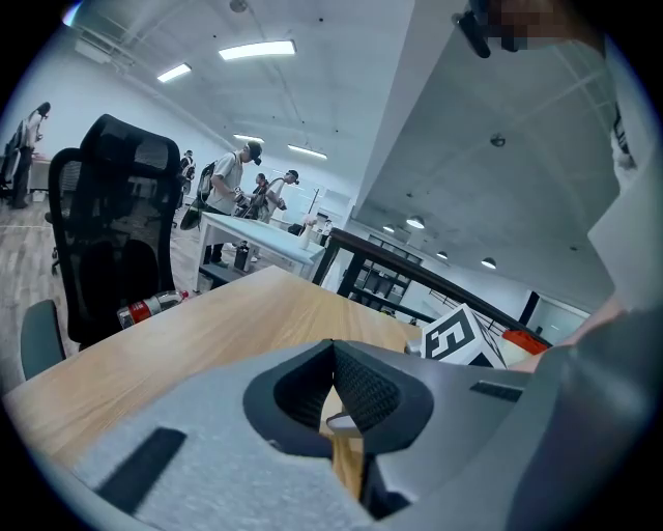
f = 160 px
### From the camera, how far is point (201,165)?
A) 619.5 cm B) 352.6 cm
B

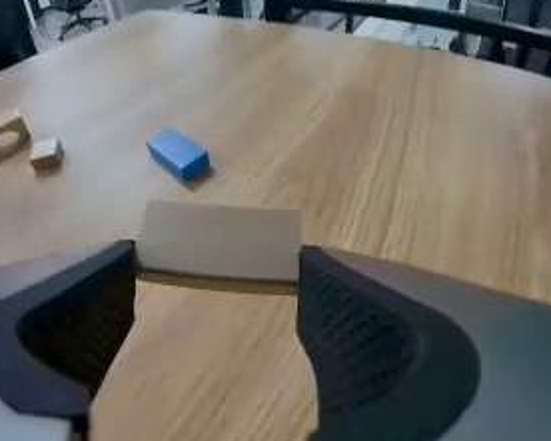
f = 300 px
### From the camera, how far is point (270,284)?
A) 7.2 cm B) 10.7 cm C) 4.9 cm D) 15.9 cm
B

